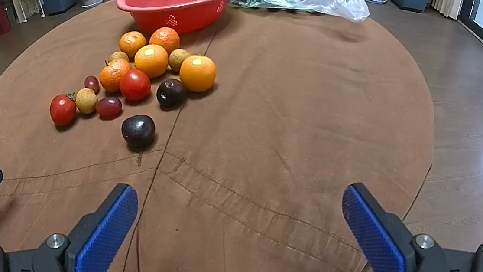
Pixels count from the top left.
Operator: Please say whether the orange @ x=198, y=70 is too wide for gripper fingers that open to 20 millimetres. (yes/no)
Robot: Yes.
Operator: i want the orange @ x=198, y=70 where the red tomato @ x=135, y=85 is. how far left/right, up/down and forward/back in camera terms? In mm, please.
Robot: left by 62 / down by 14 / back by 3
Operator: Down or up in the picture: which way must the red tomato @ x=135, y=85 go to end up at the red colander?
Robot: up
